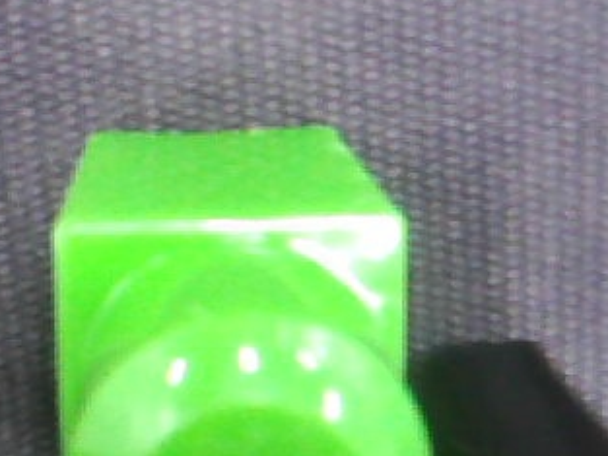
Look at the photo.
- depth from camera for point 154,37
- Estimated at 11.4 cm.
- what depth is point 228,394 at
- Point 228,394 sits about 8.1 cm away.
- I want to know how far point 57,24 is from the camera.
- Approximately 11.2 cm.
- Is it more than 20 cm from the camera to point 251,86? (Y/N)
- N.
